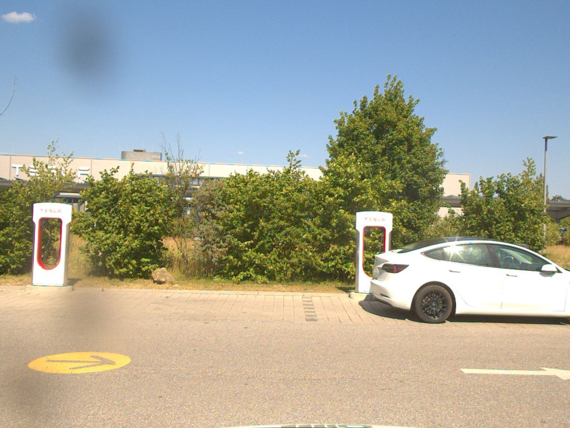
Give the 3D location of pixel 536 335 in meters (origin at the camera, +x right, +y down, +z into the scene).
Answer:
(3.86, 1.77, 8.77)

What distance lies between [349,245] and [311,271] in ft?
4.39

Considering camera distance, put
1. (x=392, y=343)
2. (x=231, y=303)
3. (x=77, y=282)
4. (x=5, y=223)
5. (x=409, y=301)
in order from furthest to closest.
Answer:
(x=5, y=223), (x=77, y=282), (x=231, y=303), (x=409, y=301), (x=392, y=343)

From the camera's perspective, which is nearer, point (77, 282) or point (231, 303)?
point (231, 303)

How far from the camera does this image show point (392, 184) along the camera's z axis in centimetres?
1480

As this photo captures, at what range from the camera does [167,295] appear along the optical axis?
12.2m

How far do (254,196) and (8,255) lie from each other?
6.48 m

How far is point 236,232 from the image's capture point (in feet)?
48.1

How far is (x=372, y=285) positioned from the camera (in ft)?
40.7

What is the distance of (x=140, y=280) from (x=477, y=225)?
879 centimetres

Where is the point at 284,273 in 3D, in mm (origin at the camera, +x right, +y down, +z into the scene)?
(-12, 1457, 14960)

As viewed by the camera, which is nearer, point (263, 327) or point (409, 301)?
point (263, 327)

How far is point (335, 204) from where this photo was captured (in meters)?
14.3

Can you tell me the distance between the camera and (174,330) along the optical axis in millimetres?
8607

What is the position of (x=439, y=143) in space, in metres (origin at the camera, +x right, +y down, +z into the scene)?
(4.99, -2.18, 18.48)

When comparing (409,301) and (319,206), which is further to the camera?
(319,206)

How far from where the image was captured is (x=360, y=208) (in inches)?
595

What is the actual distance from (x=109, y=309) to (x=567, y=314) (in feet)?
26.8

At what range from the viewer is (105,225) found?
1498 centimetres

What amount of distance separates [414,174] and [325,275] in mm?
4017

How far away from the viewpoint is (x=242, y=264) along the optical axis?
1503 cm

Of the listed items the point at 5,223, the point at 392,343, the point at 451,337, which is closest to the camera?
the point at 392,343

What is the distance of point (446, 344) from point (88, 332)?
5.05m
